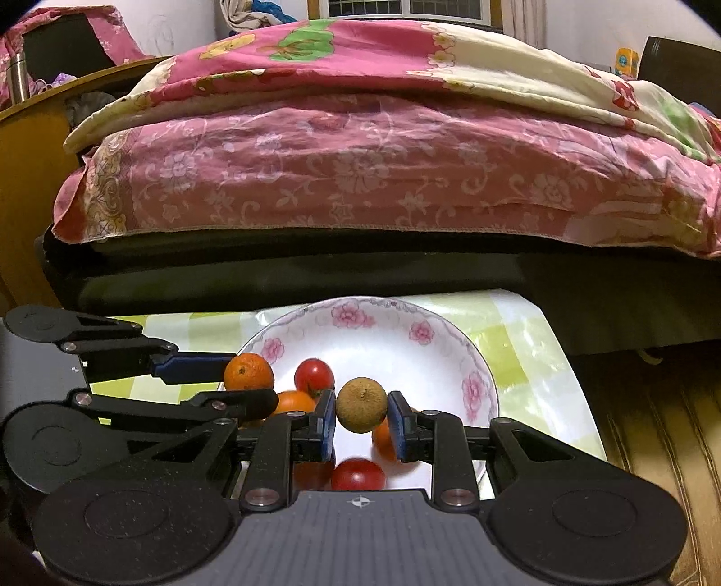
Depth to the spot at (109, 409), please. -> about 95 mm
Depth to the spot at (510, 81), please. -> about 232 mm
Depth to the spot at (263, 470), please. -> about 66 mm
